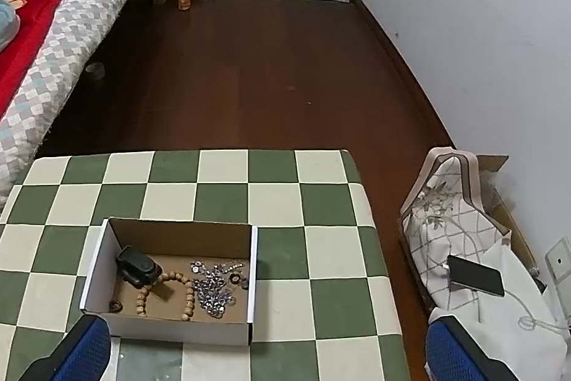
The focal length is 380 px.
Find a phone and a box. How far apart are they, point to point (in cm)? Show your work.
Phone: pixel (467, 273), depth ≈ 75.5 cm
Box: pixel (172, 245), depth ≈ 46.1 cm
Gap in the image plane ≈ 56.9 cm
Depth gap = 75.5 - 46.1 = 29.4 cm
Straight-line distance = √(gap in the image plane² + depth gap²) = √(56.9² + 29.4²) = 64.0 cm
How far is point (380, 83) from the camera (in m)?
1.585
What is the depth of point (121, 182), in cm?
55.6
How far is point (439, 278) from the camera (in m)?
0.787
